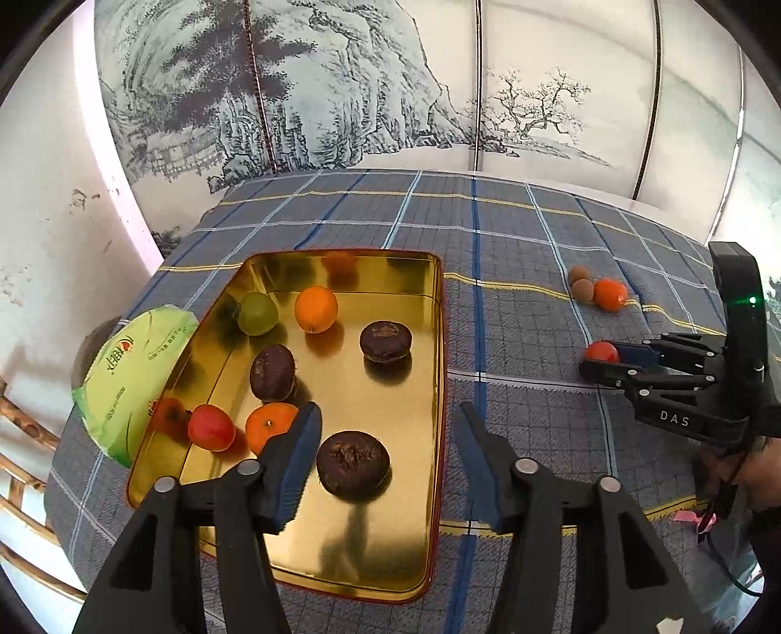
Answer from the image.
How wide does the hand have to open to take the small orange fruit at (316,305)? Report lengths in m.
0.035
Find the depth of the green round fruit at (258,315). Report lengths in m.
0.231
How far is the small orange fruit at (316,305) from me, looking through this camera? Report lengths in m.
0.228
